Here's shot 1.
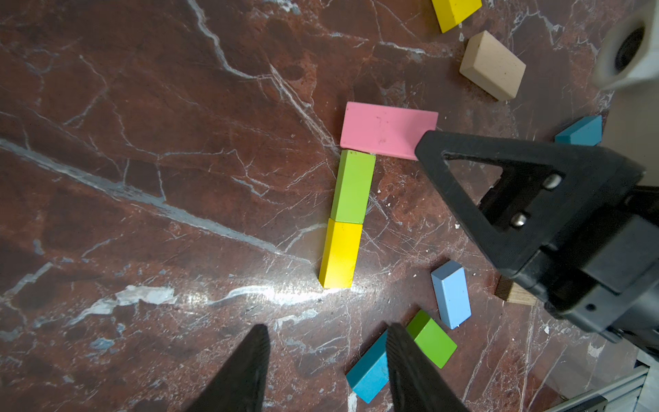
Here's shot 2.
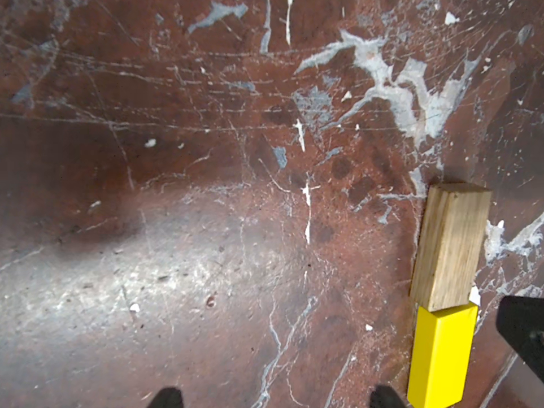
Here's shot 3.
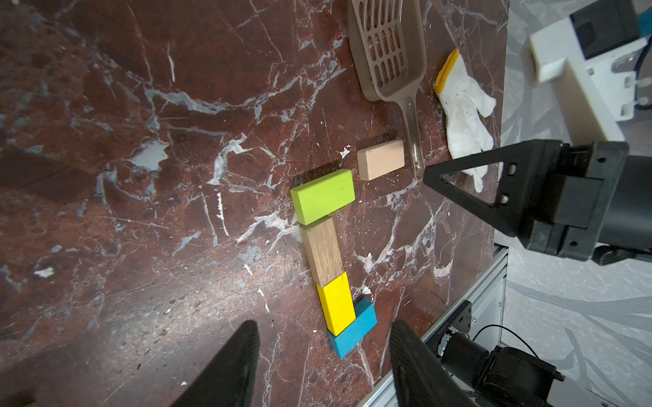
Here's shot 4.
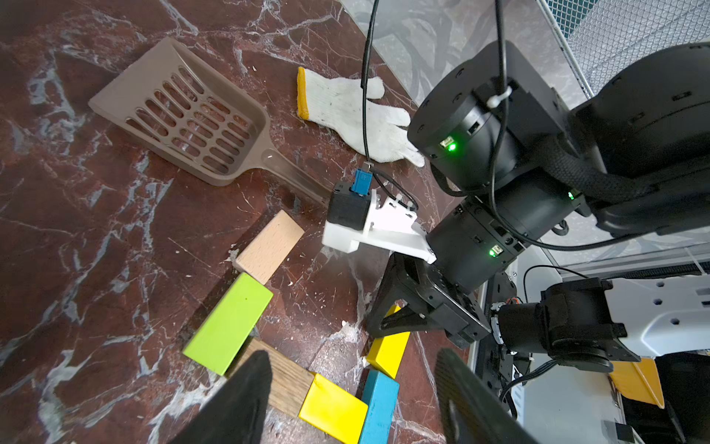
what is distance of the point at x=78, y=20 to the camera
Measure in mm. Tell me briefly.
The camera is 192 mm from the point at x=78, y=20.
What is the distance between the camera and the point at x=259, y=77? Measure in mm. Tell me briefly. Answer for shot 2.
Somewhere near 140 mm.
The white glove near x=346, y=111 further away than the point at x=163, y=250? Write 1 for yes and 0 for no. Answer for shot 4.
1
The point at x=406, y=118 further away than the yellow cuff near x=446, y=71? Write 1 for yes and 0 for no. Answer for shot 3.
0
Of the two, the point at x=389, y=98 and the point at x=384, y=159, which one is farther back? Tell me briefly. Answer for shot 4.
I'd go with the point at x=389, y=98.
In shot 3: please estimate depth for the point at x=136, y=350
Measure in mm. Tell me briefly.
Estimated at 152 mm.
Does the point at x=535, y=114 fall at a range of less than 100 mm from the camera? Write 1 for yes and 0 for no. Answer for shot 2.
0
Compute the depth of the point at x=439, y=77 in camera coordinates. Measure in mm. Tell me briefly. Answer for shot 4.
501 mm.
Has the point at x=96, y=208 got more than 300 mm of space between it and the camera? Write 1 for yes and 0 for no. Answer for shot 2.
0
